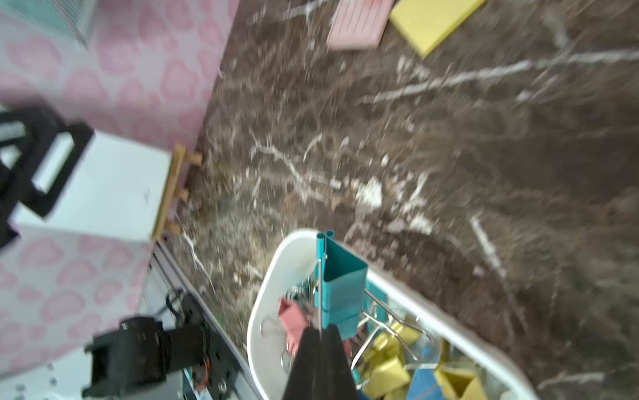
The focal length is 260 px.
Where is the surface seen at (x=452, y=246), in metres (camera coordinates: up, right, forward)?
(-0.038, 0.119, 0.231)

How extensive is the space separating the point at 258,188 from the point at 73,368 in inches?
12.28

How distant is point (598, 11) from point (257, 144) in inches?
15.87

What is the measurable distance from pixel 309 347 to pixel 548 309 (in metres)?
0.201

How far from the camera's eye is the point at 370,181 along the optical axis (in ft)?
0.957

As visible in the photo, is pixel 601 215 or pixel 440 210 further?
pixel 440 210

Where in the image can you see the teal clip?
(341, 283)

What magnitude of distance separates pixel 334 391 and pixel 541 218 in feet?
0.698

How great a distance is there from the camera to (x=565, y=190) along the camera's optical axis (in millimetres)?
190

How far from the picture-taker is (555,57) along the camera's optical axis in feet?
0.672

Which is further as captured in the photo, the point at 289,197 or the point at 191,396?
the point at 191,396

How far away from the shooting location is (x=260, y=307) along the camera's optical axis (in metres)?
0.285

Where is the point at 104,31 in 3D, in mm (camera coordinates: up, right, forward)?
(293, -400, 464)

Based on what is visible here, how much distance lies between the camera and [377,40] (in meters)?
0.302

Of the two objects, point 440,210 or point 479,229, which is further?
point 440,210

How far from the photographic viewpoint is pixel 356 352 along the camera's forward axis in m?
0.246

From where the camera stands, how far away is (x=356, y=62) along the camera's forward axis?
330 millimetres

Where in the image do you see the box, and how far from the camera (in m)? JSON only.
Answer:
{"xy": [265, 322], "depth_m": 0.293}

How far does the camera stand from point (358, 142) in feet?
1.015
